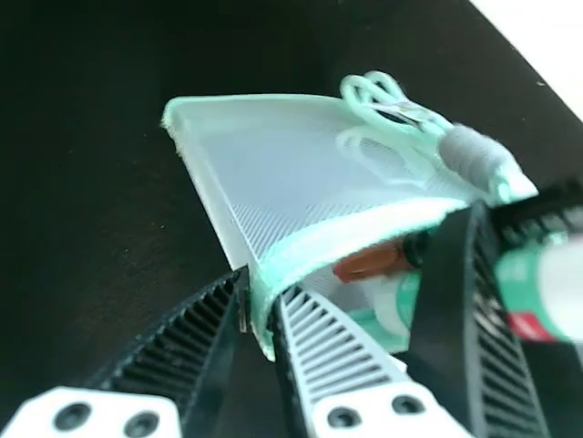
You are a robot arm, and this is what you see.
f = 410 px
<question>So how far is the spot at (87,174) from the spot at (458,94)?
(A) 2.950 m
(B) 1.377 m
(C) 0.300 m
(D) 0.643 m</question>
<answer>(C)</answer>
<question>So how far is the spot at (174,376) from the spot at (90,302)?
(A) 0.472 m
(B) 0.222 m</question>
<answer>(B)</answer>
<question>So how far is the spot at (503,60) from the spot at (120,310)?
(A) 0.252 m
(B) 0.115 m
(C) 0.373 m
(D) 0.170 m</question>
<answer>(C)</answer>
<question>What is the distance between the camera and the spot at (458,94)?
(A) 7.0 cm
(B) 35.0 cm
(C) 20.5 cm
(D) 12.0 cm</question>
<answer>(B)</answer>
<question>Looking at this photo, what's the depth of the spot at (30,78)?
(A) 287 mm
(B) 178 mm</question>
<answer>(A)</answer>
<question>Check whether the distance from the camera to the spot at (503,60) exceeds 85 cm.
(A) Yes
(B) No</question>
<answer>(B)</answer>
